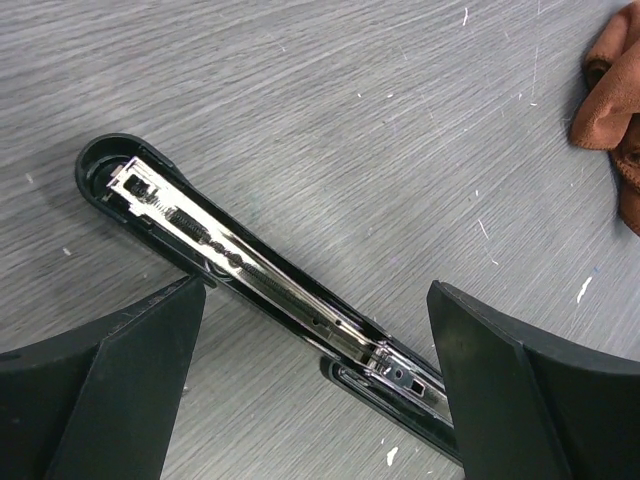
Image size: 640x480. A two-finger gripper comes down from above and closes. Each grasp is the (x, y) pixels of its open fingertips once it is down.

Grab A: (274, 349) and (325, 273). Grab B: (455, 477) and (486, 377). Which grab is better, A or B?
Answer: A

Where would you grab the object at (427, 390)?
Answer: [[309, 376], [358, 294]]

